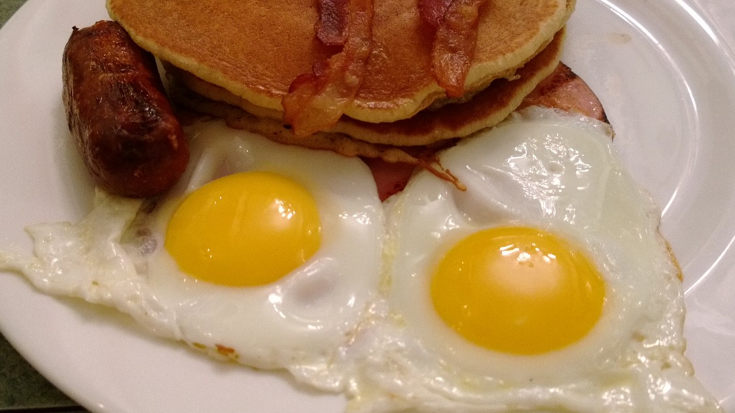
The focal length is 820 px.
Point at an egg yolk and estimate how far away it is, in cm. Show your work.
Location: (517, 290)
Edges: (431, 282), (605, 299)
Apparent size = √((605 - 431)² + (299 - 282)²) = 175 px
Physical size ≈ 4.5 cm
Depth = focal length · physical size / apparent size = 820 · 4.5 / 175 = 21.1 cm
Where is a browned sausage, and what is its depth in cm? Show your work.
Location: (120, 113)
Edges: (86, 27), (154, 194)
Apparent size = √((154 - 86)² + (194 - 27)²) = 180 px
Physical size ≈ 5.0 cm
Depth = focal length · physical size / apparent size = 820 · 5.0 / 180 = 22.8 cm
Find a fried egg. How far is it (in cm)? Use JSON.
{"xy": [228, 252], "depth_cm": 21.8}
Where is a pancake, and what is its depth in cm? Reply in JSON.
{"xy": [270, 0], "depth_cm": 26.2}
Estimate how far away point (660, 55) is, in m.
0.295
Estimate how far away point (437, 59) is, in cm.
24.2
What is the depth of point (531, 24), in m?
0.258
